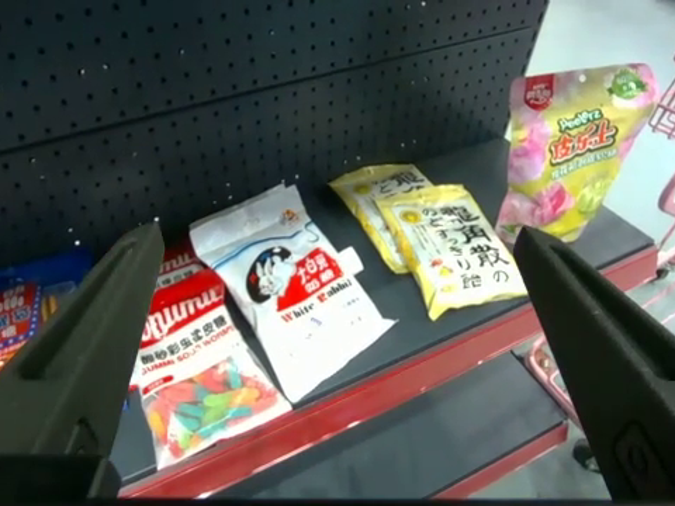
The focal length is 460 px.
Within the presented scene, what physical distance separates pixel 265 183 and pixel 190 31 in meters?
0.210

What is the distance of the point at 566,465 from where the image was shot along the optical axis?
912mm

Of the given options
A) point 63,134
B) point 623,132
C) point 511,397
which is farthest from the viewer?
point 511,397

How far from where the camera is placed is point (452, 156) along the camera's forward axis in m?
0.731

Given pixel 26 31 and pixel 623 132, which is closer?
pixel 26 31

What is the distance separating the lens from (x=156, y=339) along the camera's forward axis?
1.426ft

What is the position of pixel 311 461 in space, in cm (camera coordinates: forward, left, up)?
(78.3, 4.6, -36.0)

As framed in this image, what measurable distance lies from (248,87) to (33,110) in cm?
22.1

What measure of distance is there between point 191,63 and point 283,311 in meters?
0.277

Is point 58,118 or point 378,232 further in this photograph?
point 378,232

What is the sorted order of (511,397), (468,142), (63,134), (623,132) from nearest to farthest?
(63,134)
(623,132)
(468,142)
(511,397)

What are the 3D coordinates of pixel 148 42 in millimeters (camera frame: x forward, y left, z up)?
(446, 188, 208)

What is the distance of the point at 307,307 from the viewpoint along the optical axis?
0.477 metres

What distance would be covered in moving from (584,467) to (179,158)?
0.927 meters

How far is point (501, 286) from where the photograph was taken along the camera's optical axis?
0.532 meters

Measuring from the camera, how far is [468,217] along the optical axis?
23.59 inches

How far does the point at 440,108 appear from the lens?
68.5cm

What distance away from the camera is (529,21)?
662 millimetres

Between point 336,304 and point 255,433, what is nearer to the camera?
point 255,433

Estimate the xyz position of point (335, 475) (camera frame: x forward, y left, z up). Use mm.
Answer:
(770, 5, -377)

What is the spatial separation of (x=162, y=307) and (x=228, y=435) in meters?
0.144

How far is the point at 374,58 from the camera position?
58.1 centimetres

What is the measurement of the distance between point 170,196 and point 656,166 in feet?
5.600
